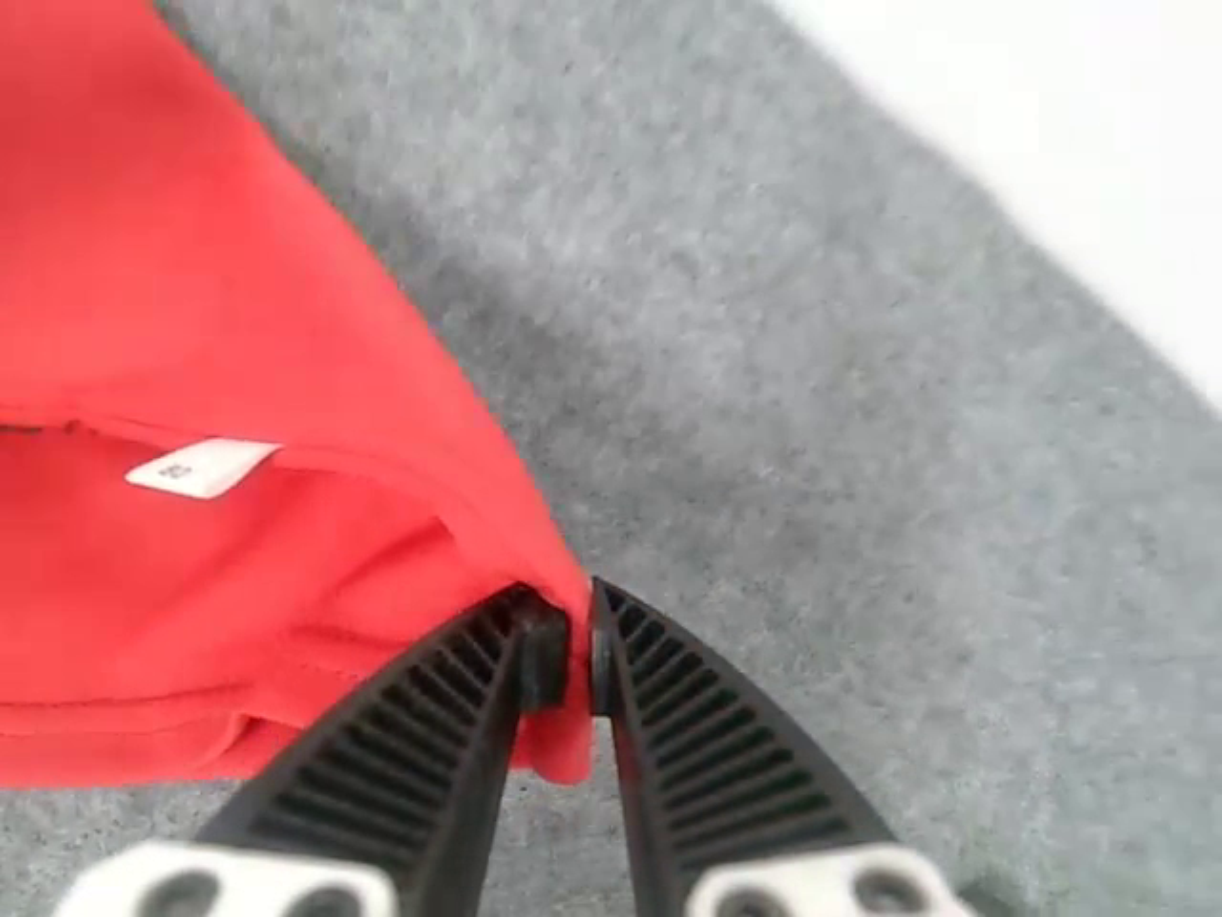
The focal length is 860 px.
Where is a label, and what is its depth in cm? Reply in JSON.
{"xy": [201, 465], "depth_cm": 17.2}
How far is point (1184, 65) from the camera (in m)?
0.248
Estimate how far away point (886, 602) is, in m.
0.296
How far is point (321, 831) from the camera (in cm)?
8.1
